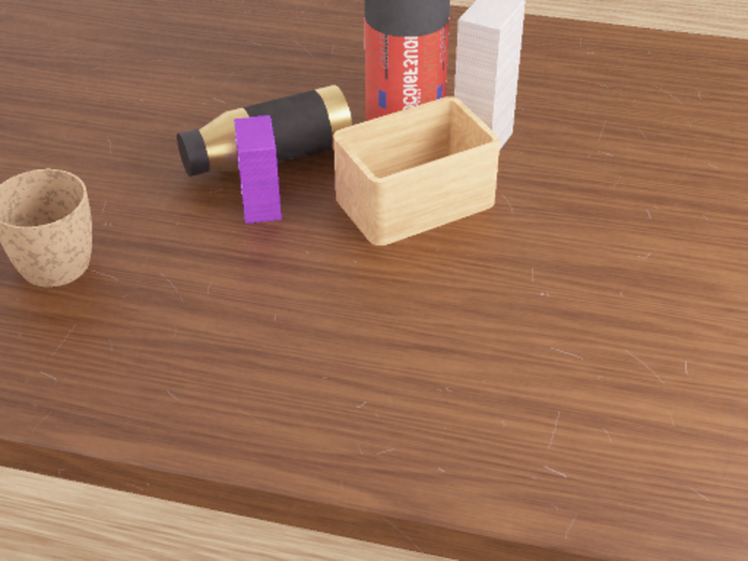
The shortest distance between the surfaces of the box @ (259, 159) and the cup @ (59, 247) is 9 cm.
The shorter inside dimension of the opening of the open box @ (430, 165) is 5 cm.
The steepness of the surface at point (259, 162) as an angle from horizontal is 90°.
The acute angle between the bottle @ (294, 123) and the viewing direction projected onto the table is 66°.
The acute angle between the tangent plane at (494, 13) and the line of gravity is 90°.
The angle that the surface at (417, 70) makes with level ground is 90°.
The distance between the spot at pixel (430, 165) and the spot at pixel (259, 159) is 11 cm.
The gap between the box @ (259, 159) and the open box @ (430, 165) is 4 cm.
